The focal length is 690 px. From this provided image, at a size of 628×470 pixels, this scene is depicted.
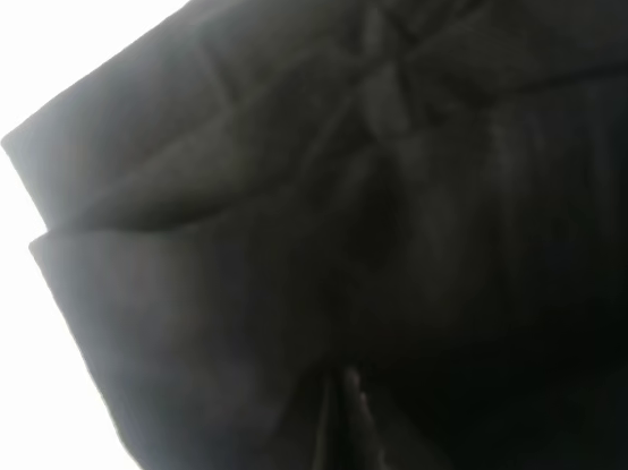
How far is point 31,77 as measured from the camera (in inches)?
6.98

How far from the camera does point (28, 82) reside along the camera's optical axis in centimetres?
17.8

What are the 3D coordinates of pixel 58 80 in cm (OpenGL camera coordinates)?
(-6.5, 3.9, -17.6)

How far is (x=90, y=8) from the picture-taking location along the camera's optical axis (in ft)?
0.550

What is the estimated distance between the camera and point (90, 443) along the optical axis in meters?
0.210

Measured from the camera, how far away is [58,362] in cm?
20.4

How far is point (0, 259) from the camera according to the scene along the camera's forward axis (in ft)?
0.648

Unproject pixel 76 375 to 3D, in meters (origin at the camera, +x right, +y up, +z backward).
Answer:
(-0.070, -0.041, -0.203)

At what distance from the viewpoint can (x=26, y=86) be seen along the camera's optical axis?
0.178 metres

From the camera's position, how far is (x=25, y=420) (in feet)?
0.701

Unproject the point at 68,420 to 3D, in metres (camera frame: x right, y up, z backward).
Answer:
(-0.074, -0.056, -0.209)

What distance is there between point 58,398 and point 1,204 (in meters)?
0.060

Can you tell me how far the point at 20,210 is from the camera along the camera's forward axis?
0.627 ft
